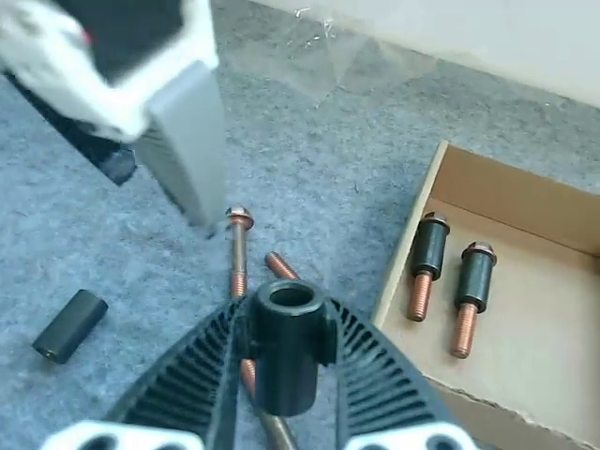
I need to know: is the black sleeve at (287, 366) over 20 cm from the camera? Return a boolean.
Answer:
false
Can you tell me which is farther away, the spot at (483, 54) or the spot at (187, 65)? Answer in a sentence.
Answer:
The spot at (483, 54), it's more distant.
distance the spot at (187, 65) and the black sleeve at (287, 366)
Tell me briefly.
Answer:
approx 8.4 cm
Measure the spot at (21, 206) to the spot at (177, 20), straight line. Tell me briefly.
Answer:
~22.5 cm
